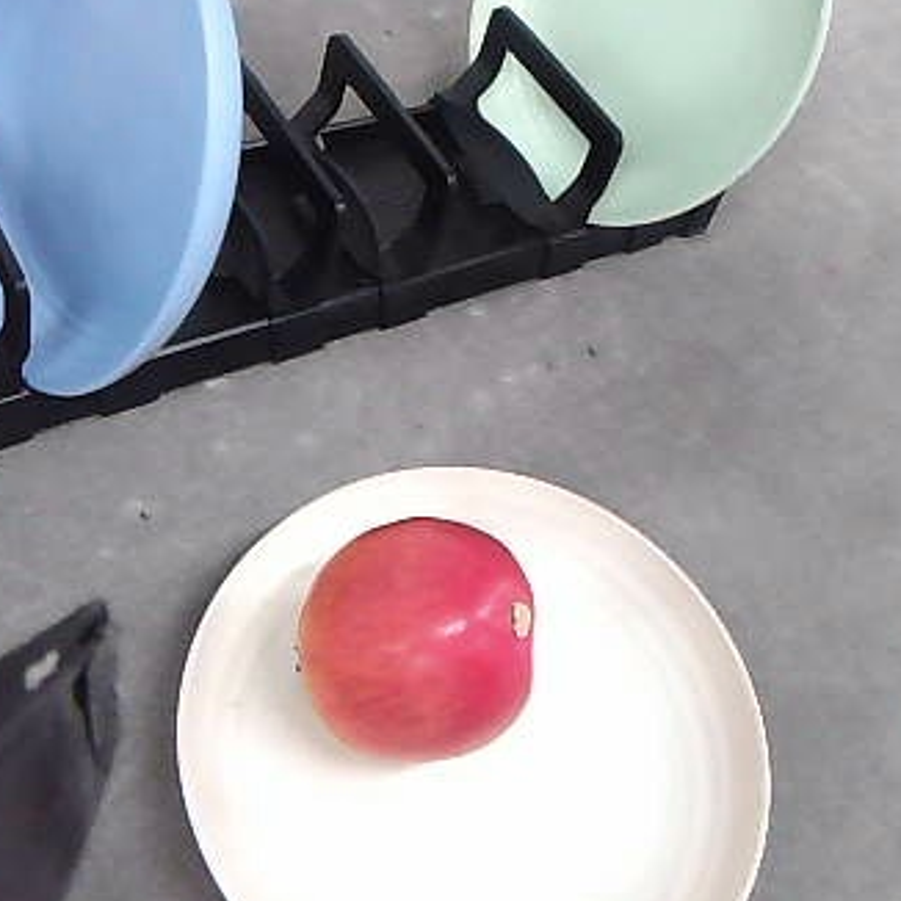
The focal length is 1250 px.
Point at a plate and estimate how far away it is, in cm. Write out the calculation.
Pixel: (628, 841)
Opposite edges: (175, 735), (764, 735)
Apparent size = 764 - 175 = 589 px
Physical size ≈ 20.5 cm
Distance = focal length × physical size / apparent size = 1250 × 20.5 / 589 = 43.5 cm
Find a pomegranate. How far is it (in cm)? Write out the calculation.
Pixel: (413, 634)
Opposite edges: (415, 518), (415, 758)
Apparent size = 758 - 518 = 240 px
Physical size ≈ 7.7 cm
Distance = focal length × physical size / apparent size = 1250 × 7.7 / 240 = 40.1 cm
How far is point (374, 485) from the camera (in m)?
0.486
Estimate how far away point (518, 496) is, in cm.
50.0
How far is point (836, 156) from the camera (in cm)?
74.0
